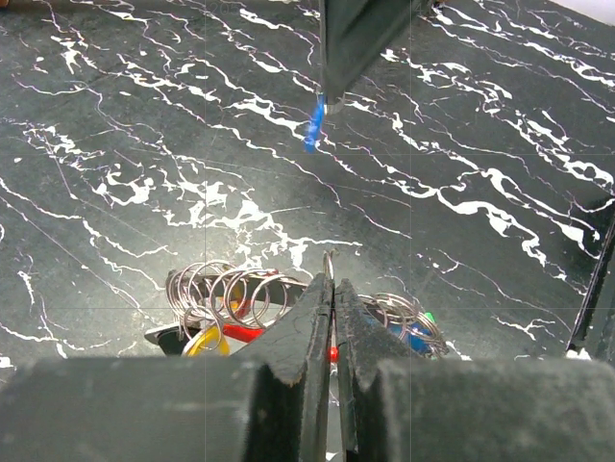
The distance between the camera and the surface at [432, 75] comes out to 41.7 cm.
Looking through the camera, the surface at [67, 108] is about 37.0 cm away.
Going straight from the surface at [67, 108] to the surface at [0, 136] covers 5.4 cm.
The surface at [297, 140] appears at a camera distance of 36.0 cm.
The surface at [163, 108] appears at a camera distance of 37.4 cm.
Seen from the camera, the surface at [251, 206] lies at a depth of 32.1 cm.
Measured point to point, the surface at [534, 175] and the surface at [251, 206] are 24.5 cm apart.
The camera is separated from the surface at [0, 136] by 34.9 cm.
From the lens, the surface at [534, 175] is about 34.9 cm away.
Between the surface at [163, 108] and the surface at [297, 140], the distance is 12.1 cm.
